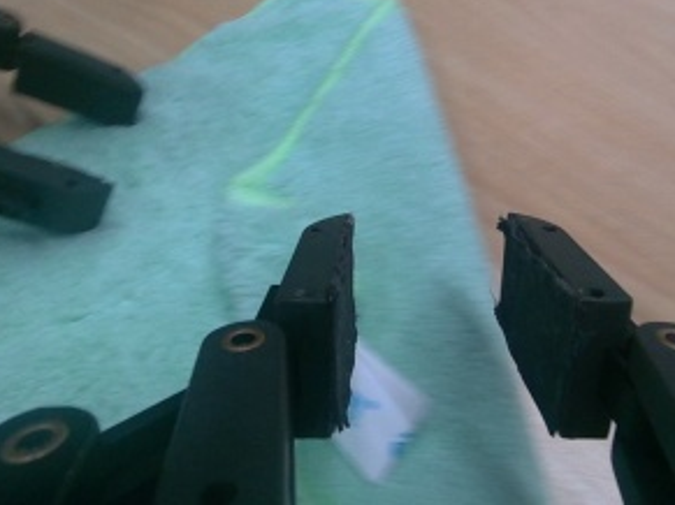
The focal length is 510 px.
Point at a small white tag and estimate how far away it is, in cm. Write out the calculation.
Pixel: (388, 406)
Edges: (339, 448), (401, 376)
Apparent span = √((401 - 339)² + (448 - 376)²) = 95 px
Physical span ≈ 2.2 cm
Depth = focal length · physical span / apparent span = 510 · 2.2 / 95 = 11.8 cm
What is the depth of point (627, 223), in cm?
15.6
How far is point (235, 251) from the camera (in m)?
0.156
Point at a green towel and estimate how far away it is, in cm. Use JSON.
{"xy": [286, 137], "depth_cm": 18.6}
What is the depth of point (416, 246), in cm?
15.3
